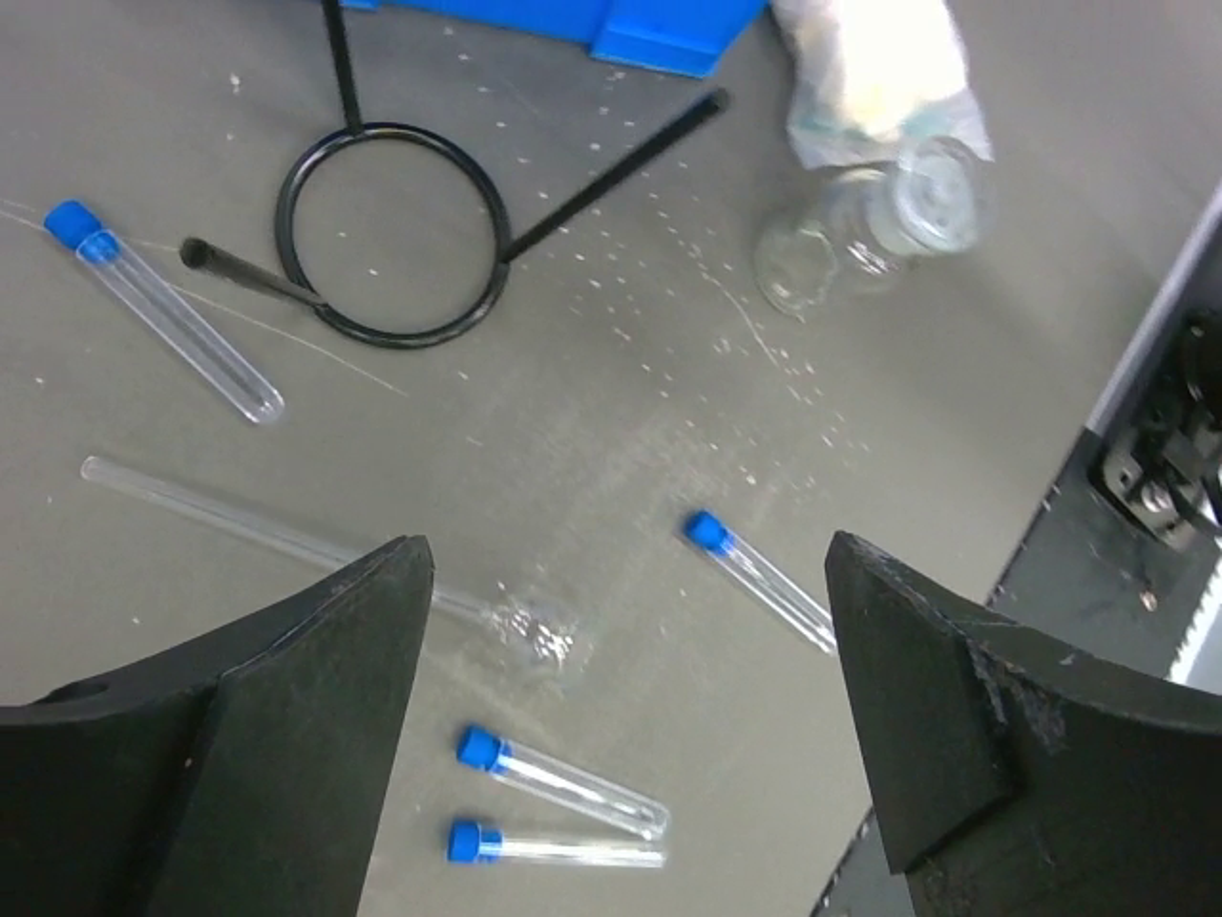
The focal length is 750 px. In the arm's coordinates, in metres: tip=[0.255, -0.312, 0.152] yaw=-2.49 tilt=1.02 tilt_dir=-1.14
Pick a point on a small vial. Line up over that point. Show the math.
Small vial: pixel (524, 768)
Going straight down, the gripper lands at: (510, 550)
Error right in the picture ≈ 0.006 m
Error up in the picture ≈ -0.080 m
Picture right, in the arm's axes = (cos(yaw), sin(yaw)) = (cos(-2.49), sin(-2.49)) = (-0.795, -0.606)
Picture up, in the arm's axes = (-sin(yaw), cos(yaw)) = (0.606, -0.795)
Move = error right × picture right + error up × picture up = 0.006 × (-0.795, -0.606) + (-0.080) × (0.606, -0.795) = (-0.053, 0.060) m
Goal = tip + move = (0.255, -0.312) + (-0.053, 0.060) = (0.202, -0.252) m
Distance to move = √((-0.053)² + 0.060²) = 0.080 m
Lined up before the move (within 0.02 m)? 0.080 ≥ 0.02, so no
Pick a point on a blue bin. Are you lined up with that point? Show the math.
Blue bin: pixel (676, 37)
Going straight down, the gripper lands at: (510, 550)
Error right in the picture ≈ 0.056 m
Error up in the picture ≈ 0.197 m
Picture right, in the arm's axes = (cos(yaw), sin(yaw)) = (cos(-2.49), sin(-2.49)) = (-0.795, -0.606)
Picture up, in the arm's axes = (-sin(yaw), cos(yaw)) = (0.606, -0.795)
Move = error right × picture right + error up × picture up = 0.056 × (-0.795, -0.606) + 0.197 × (0.606, -0.795) = (0.075, -0.191) m
Goal = tip + move = (0.255, -0.312) + (0.075, -0.191) = (0.330, -0.503) m
Distance to move = √(0.075² + (-0.191)²) = 0.205 m
Lined up (within 0.02 m)? 0.205 ≥ 0.02, so no
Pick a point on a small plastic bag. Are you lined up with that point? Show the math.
Small plastic bag: pixel (881, 62)
Going straight down, the gripper lands at: (510, 550)
Error right in the picture ≈ 0.150 m
Error up in the picture ≈ 0.206 m
Picture right, in the arm's axes = (cos(yaw), sin(yaw)) = (cos(-2.49), sin(-2.49)) = (-0.795, -0.606)
Picture up, in the arm's axes = (-sin(yaw), cos(yaw)) = (0.606, -0.795)
Move = error right × picture right + error up × picture up = 0.150 × (-0.795, -0.606) + 0.206 × (0.606, -0.795) = (0.006, -0.255) m
Goal = tip + move = (0.255, -0.312) + (0.006, -0.255) = (0.261, -0.567) m
Distance to move = √(0.006² + (-0.255)²) = 0.255 m
Lined up (within 0.02 m)? 0.255 ≥ 0.02, so no
